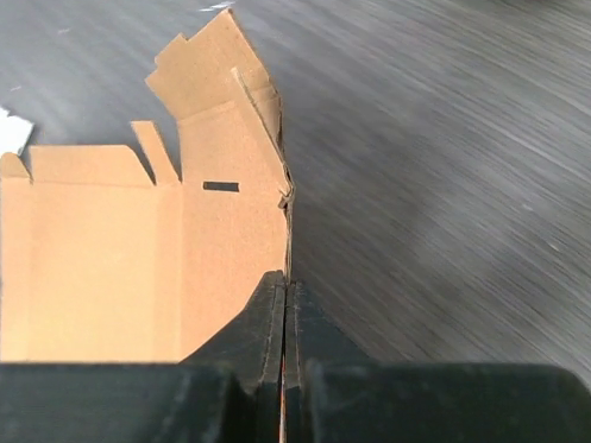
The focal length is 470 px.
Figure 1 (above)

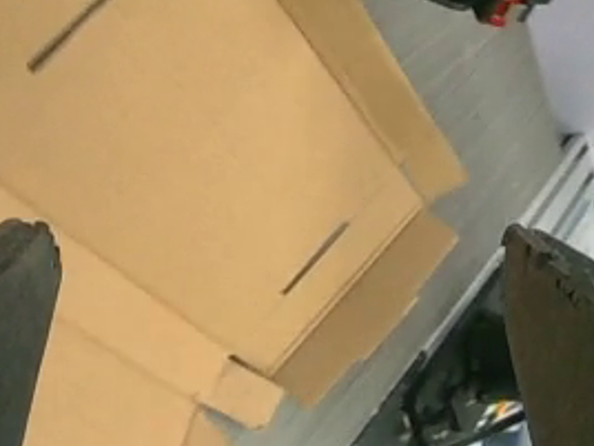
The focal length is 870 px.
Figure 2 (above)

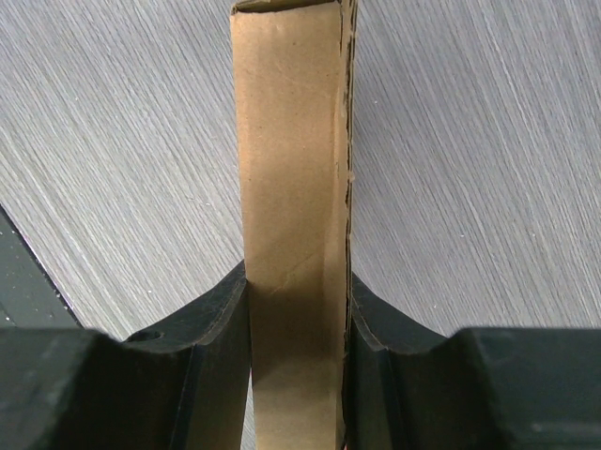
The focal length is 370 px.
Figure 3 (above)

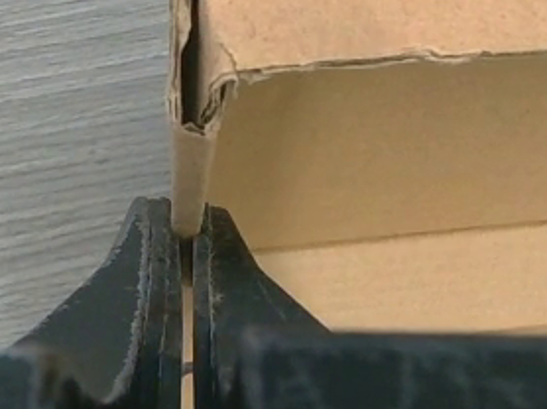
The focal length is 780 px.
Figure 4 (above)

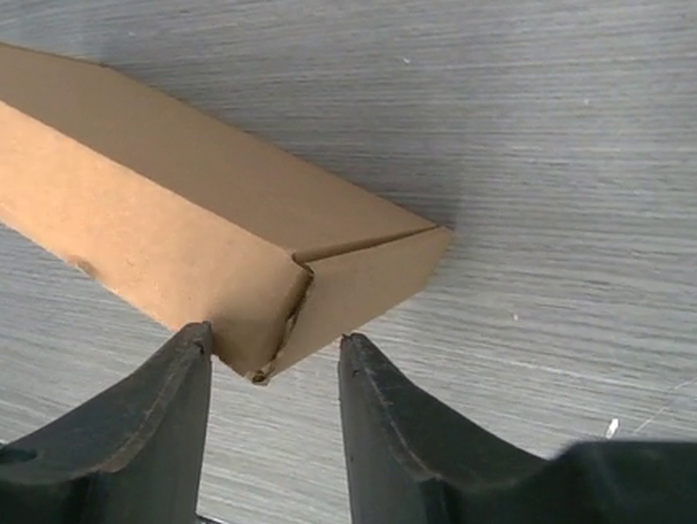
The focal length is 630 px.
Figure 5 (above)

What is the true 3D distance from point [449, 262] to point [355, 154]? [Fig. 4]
6.9cm
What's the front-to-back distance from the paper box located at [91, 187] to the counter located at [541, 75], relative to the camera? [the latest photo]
7.9cm
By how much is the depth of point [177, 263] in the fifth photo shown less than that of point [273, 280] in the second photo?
28.2cm
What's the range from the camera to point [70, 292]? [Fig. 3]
25.6cm
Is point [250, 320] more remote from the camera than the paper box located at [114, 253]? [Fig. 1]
Nope
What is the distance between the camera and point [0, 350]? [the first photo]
35.8cm
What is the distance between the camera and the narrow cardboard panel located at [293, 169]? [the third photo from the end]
10.2cm
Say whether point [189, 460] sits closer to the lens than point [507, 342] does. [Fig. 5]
Yep
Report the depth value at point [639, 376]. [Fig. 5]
24.1cm
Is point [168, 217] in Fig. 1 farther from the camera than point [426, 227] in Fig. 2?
Nope
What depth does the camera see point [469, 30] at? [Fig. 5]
24.8cm
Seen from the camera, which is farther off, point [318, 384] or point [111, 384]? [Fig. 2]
Point [318, 384]
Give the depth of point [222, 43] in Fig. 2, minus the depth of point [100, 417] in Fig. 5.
25.4cm
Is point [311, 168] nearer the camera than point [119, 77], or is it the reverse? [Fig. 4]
Point [311, 168]
